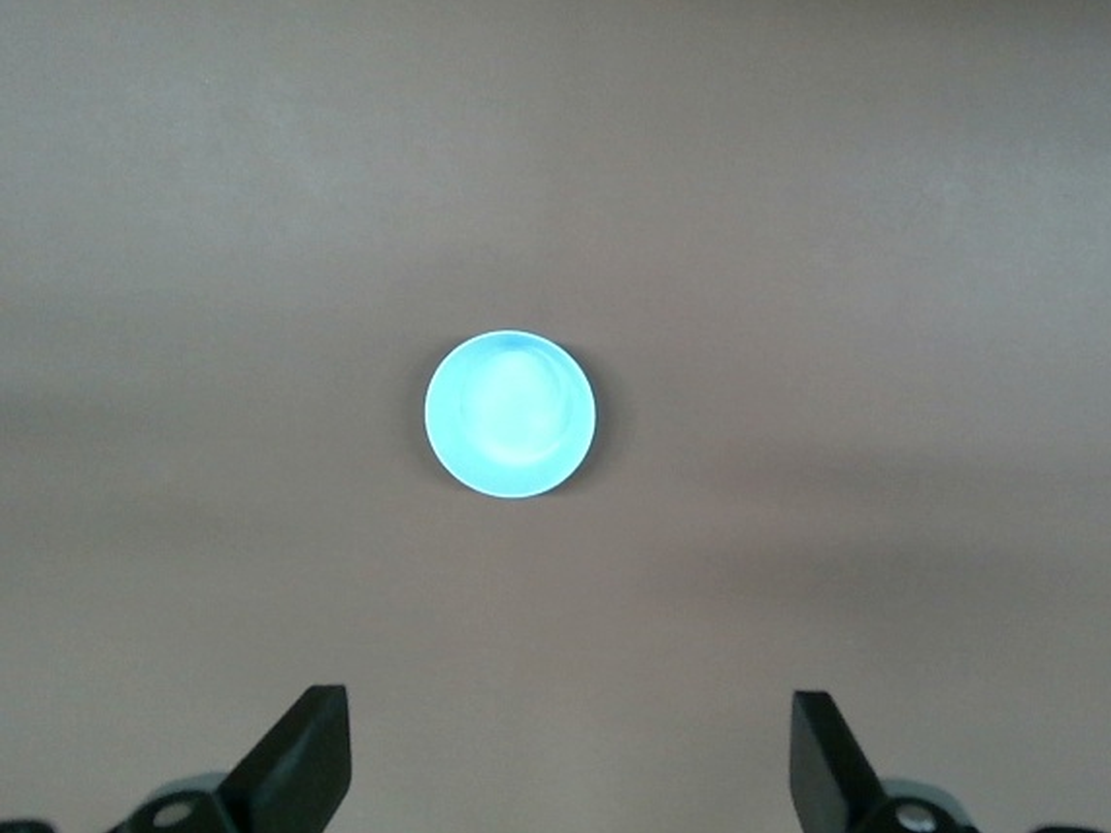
The light blue bowl — how wide is it in reality?
A) 28 mm
B) 59 mm
C) 122 mm
C
